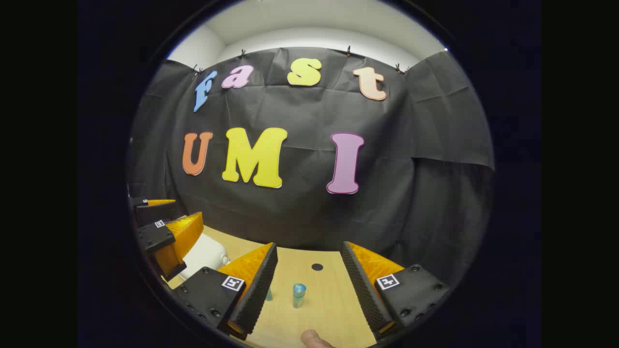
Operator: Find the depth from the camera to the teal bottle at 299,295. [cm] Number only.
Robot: 32.4
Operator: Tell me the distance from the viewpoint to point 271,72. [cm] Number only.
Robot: 64.1
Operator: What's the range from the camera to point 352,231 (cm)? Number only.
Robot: 78.2
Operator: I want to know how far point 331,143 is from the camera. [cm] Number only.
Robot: 68.6
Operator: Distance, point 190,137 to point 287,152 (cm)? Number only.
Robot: 68.4
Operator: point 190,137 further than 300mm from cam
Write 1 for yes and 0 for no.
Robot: 1
